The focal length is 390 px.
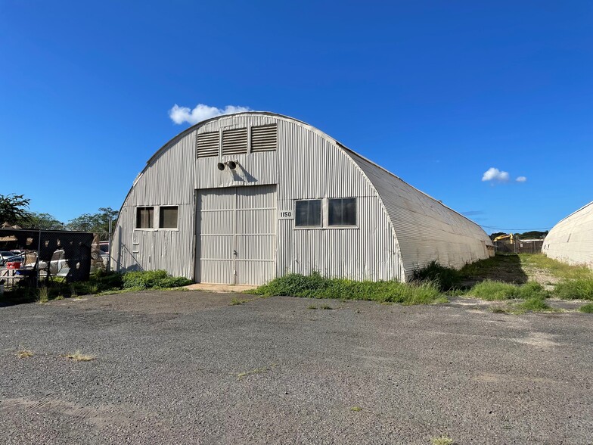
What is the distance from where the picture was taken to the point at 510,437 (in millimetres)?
3336

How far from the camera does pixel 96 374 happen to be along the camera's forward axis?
5.00 metres

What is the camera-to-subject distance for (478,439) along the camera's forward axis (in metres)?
3.30

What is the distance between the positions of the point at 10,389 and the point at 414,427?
448 centimetres

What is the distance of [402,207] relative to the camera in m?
15.7

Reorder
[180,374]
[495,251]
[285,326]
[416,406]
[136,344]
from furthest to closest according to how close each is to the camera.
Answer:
[495,251], [285,326], [136,344], [180,374], [416,406]

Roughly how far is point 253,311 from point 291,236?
4.85 m

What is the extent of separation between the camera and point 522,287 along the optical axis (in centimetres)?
1238

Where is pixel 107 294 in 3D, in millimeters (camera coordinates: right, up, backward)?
(-6854, -2613, -14047)

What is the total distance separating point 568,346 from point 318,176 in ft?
31.4

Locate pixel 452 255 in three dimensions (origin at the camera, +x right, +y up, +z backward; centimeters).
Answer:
(924, -195, -2297)

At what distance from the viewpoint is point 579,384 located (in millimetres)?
4633

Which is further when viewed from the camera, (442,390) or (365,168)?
(365,168)

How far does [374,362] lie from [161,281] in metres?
12.2

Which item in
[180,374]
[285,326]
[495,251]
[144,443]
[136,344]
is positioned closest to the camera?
[144,443]

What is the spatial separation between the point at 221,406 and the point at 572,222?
3391 centimetres

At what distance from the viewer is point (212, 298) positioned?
41.2ft

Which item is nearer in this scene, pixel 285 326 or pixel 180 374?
pixel 180 374

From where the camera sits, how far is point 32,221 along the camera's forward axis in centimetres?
3972

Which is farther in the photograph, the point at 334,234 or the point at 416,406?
the point at 334,234

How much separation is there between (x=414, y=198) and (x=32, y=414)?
18653 millimetres

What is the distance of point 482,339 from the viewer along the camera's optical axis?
688cm

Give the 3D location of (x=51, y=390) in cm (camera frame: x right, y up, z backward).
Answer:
(-282, -193, -447)
